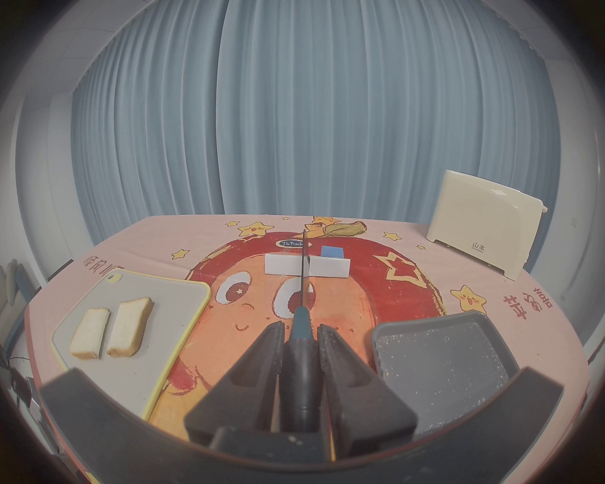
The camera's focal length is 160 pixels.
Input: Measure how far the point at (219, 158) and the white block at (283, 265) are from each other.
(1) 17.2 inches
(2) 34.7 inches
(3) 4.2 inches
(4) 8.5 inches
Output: (2)
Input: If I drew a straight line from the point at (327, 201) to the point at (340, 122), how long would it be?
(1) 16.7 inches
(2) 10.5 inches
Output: (1)
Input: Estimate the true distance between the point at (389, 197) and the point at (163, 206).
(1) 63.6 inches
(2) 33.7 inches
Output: (1)
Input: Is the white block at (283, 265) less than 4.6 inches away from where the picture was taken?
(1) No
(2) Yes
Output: (1)
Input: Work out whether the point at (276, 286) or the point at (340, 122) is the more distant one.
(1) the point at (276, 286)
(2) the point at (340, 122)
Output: (2)
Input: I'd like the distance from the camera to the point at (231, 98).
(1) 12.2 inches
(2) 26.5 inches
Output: (2)
